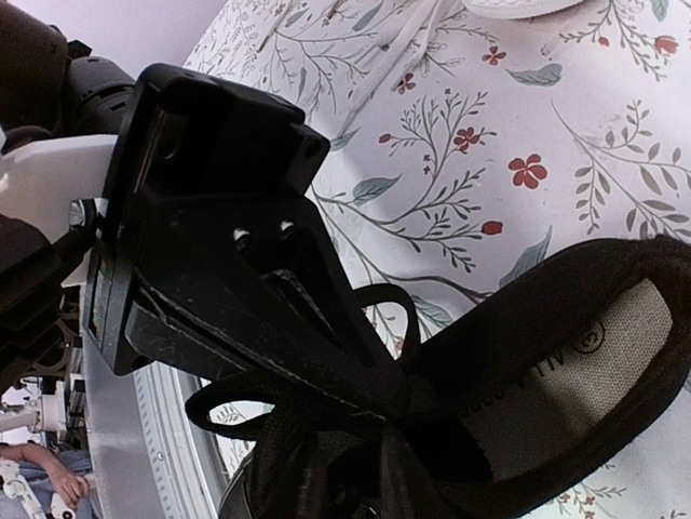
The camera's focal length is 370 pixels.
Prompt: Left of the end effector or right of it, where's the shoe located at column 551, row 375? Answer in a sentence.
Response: With respect to the fingers, the shoe located at column 551, row 375 is located on the right.

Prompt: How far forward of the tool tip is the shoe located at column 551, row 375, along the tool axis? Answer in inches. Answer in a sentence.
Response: Depth-wise, along the approach, the shoe located at column 551, row 375 lies in front of the fingers by 0.6in.

